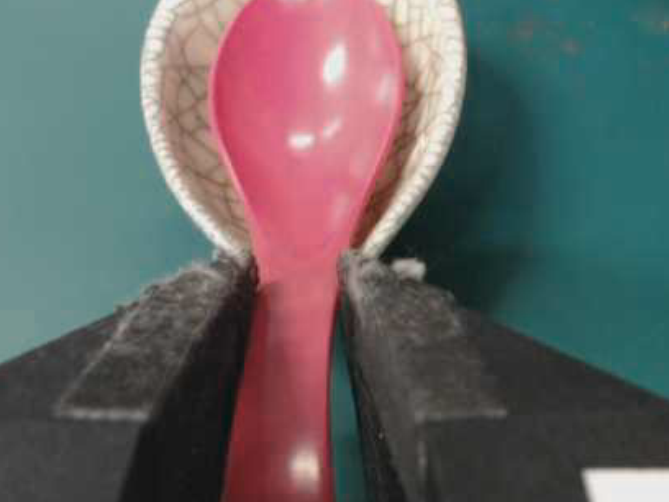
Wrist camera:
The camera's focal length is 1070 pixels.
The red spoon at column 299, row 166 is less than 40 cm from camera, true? yes
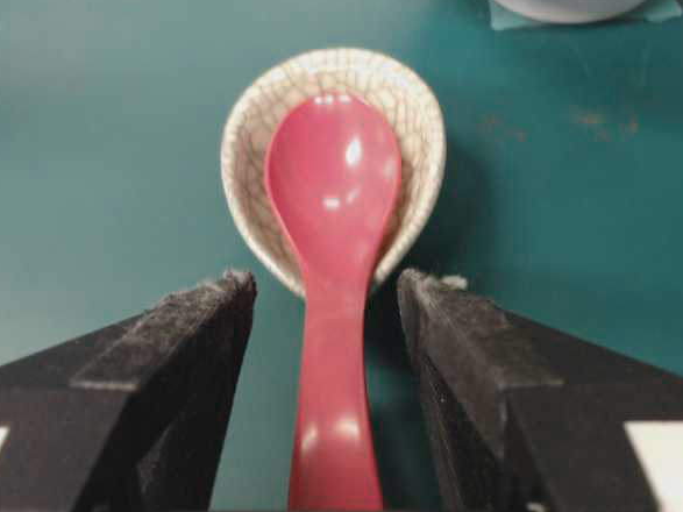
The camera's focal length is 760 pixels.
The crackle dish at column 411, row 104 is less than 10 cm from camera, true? no
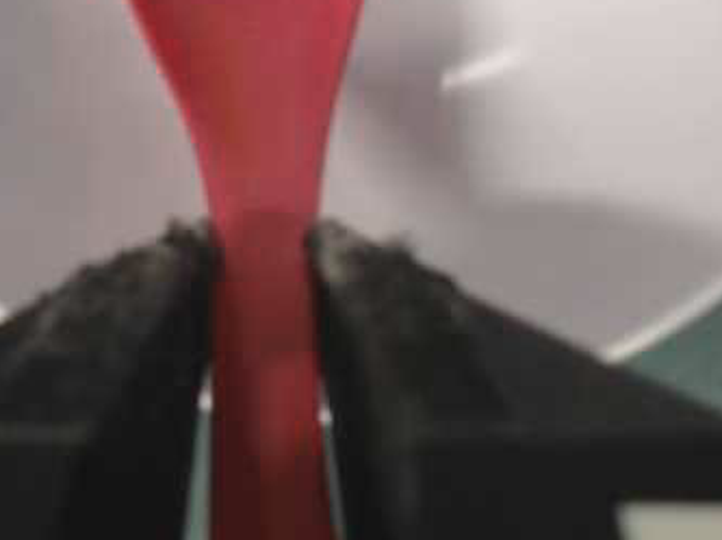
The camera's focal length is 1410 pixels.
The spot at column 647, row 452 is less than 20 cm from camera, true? yes
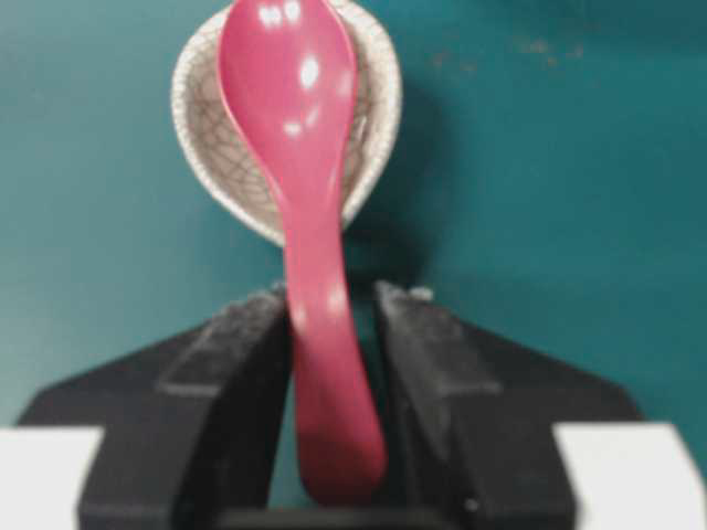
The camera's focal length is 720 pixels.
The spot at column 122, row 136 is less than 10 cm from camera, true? no
